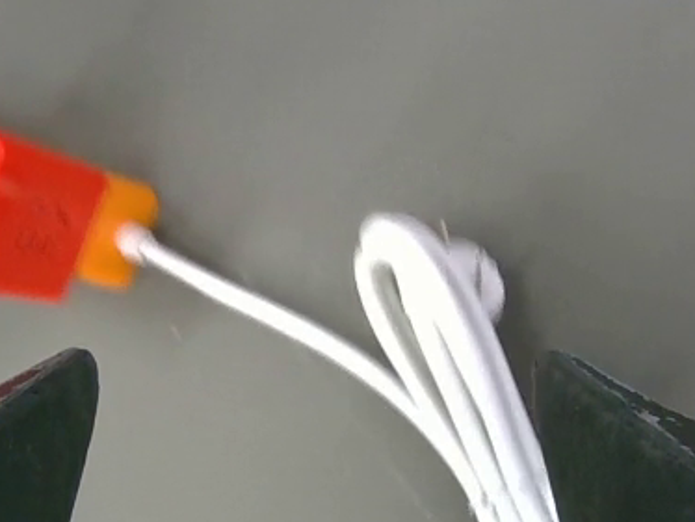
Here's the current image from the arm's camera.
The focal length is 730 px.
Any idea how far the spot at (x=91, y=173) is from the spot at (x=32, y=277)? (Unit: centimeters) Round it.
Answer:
approx 5 centimeters
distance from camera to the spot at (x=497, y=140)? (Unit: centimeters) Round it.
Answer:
The camera is 26 centimeters from the spot at (x=497, y=140).
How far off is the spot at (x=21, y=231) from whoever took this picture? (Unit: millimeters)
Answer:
I'd say 274 millimeters.
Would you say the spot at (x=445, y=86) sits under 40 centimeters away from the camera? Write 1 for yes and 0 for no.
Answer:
1
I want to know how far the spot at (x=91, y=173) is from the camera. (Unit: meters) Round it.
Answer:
Roughly 0.30 meters from the viewpoint.
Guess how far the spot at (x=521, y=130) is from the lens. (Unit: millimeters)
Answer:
That's 260 millimeters.
